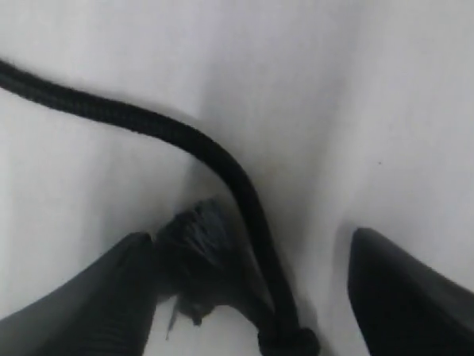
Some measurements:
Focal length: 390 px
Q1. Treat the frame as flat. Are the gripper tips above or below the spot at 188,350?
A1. above

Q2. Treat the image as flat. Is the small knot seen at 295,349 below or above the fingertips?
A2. below

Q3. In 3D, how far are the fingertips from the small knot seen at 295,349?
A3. 3.0 centimeters

